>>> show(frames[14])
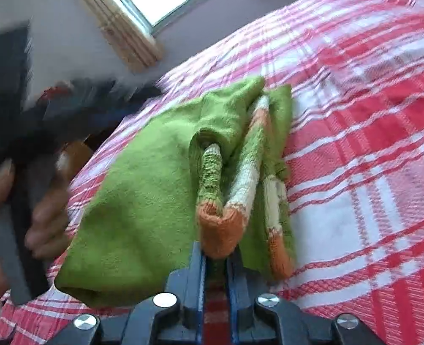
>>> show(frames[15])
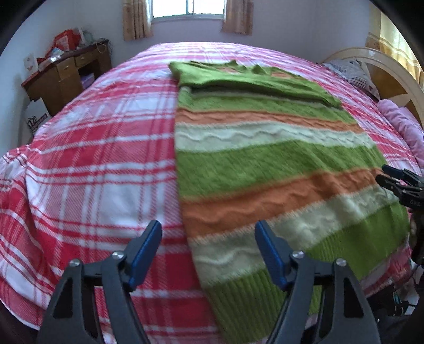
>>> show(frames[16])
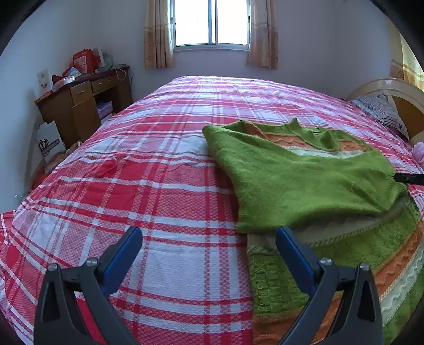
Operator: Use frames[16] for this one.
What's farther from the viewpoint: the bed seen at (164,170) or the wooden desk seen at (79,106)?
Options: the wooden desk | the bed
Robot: the wooden desk
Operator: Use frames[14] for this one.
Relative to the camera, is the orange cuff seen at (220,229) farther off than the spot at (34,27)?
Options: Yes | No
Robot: No
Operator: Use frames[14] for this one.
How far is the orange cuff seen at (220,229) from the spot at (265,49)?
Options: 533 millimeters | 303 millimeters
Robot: 533 millimeters
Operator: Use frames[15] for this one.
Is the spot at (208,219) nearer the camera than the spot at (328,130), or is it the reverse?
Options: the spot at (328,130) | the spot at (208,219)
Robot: the spot at (208,219)
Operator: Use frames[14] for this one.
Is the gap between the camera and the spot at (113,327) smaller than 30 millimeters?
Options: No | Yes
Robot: No
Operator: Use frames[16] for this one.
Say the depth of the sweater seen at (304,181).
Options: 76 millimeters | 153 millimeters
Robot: 153 millimeters
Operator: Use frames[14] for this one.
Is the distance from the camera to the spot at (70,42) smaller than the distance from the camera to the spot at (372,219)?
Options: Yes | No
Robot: No
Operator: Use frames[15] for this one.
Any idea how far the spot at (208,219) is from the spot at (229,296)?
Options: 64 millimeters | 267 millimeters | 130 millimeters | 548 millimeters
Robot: 64 millimeters
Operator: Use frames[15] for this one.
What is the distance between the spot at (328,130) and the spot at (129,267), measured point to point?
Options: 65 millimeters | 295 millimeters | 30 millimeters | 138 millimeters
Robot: 295 millimeters
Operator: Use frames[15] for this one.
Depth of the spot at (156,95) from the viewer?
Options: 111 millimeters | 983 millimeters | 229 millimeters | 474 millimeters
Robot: 229 millimeters
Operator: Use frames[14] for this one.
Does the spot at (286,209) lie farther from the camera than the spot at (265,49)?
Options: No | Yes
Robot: No
